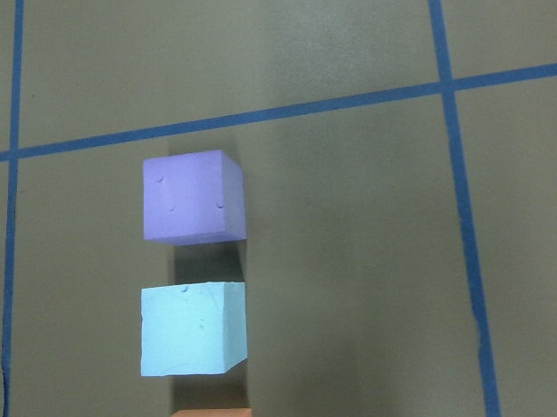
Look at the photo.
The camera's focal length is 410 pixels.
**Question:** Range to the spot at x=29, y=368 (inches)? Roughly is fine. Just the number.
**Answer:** 14

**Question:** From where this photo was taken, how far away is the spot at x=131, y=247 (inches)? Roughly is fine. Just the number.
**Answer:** 14

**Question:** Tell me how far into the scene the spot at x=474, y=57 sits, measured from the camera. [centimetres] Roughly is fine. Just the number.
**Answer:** 33

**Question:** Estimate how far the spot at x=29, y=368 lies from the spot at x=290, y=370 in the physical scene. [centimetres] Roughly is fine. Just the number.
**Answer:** 23

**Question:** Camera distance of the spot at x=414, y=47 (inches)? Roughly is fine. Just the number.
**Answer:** 14

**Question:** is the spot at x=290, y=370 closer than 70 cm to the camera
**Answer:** Yes

